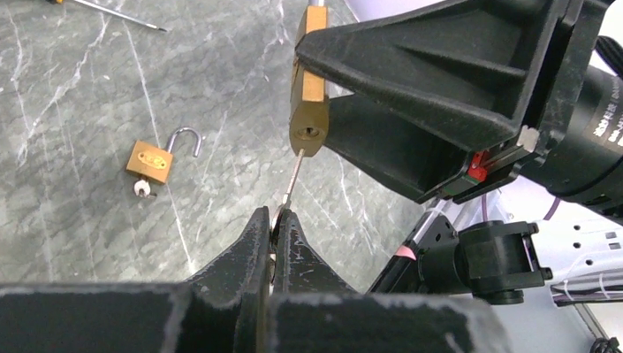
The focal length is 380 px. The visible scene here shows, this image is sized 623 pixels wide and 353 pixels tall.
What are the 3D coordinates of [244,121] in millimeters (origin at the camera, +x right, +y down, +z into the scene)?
(-77, -63, 434)

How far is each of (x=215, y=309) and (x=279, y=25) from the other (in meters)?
0.539

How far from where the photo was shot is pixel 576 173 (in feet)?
0.552

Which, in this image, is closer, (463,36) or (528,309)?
(463,36)

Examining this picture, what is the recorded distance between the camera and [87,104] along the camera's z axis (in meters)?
0.337

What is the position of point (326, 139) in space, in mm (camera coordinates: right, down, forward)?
(8, -20, 201)

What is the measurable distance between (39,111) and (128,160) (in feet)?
0.268

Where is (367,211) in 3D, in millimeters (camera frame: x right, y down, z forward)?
(72, 45, 502)

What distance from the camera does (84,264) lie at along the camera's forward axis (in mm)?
293

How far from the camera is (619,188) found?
0.166 m

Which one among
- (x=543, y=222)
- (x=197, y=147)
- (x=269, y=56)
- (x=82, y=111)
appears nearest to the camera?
(x=82, y=111)

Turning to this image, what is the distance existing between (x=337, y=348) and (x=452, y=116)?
117 millimetres

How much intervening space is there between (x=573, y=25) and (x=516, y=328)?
1.915 ft

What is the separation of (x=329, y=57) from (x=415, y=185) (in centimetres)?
9.1

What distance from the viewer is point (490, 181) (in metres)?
0.165

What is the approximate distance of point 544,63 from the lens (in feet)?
0.506

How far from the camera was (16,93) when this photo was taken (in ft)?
1.001

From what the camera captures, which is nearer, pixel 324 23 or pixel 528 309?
pixel 324 23

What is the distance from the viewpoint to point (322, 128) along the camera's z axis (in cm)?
16.1

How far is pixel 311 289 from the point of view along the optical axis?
0.076 metres

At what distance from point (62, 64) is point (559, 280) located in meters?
0.526

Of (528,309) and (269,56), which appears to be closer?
(269,56)

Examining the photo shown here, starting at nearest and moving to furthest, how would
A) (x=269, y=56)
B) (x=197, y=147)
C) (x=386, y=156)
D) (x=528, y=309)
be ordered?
(x=386, y=156) → (x=197, y=147) → (x=269, y=56) → (x=528, y=309)
